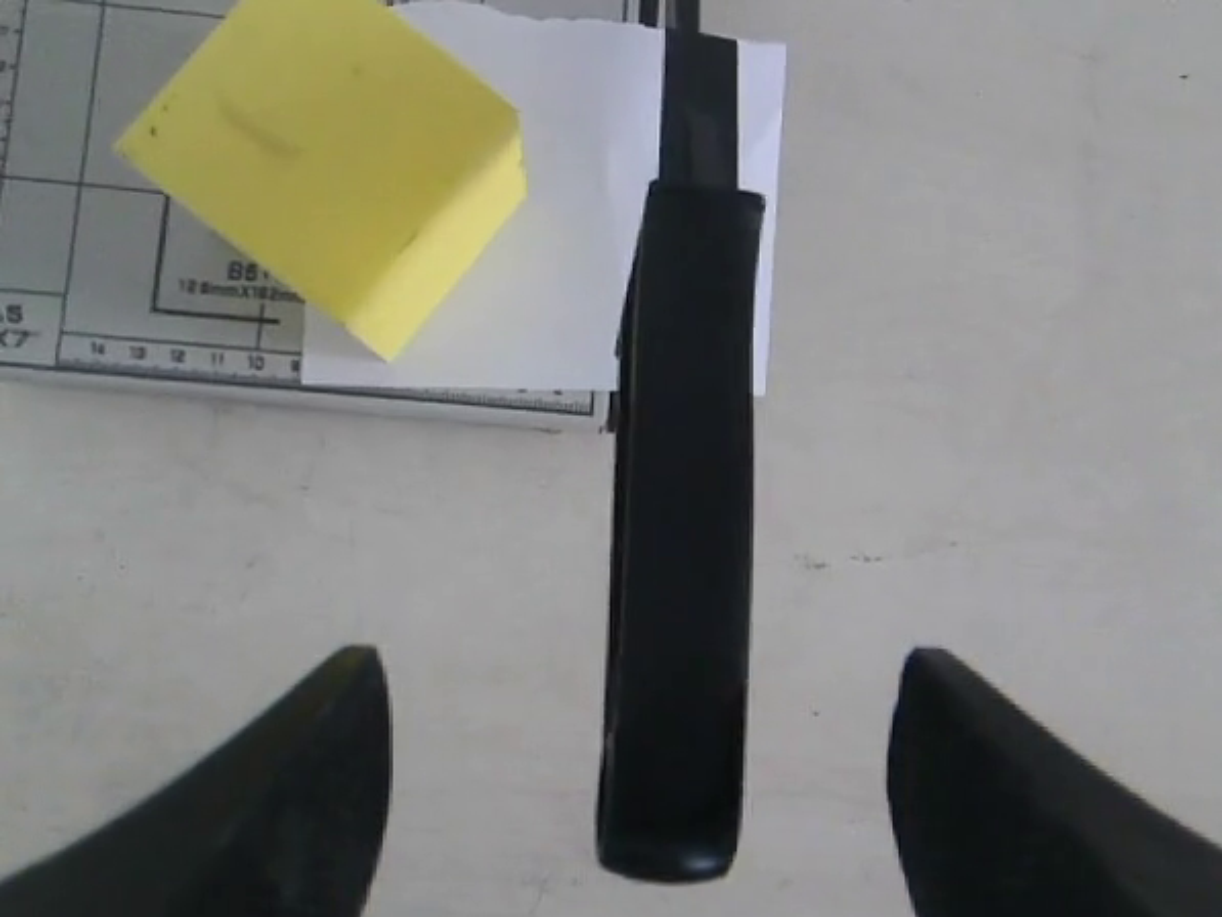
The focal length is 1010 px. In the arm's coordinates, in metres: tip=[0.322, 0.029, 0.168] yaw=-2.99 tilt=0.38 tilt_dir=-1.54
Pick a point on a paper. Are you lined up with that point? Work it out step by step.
Paper: at (584, 80)
Where the gripper would land: (638, 697)
Gap right in the image: about -0.009 m
Gap up in the image: about 0.138 m
Image right, in the arm's axes = (cos(yaw), sin(yaw)) = (cos(-2.99), sin(-2.99)) = (-0.989, -0.151)
Image up, in the arm's axes = (-sin(yaw), cos(yaw)) = (0.151, -0.989)
Move = gap right * image right + gap up * image up = -0.009 * (-0.989, -0.151) + 0.138 * (0.151, -0.989) = (0.030, -0.135) m
New position = tip + move = (0.322, 0.029) + (0.030, -0.135) = (0.352, -0.106) m
Distance to move = sqrt(0.030^2 + (-0.135)^2) = 0.138 m
Lined up (within 0.02 m)? 0.138 >= 0.02, so no
